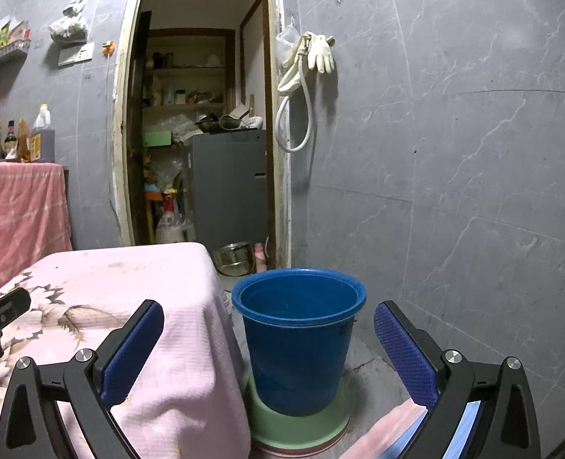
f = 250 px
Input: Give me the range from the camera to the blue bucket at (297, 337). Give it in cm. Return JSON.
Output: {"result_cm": 38}
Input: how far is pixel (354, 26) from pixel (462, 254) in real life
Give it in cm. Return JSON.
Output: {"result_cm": 83}
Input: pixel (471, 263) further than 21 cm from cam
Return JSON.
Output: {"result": true}
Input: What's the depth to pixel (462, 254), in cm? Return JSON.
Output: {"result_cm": 51}
